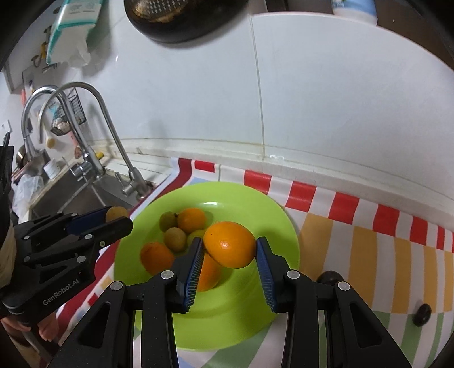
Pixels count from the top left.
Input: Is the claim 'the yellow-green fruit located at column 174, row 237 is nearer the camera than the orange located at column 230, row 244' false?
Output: yes
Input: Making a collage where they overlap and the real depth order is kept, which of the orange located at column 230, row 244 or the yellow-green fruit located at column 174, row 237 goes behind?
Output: the yellow-green fruit
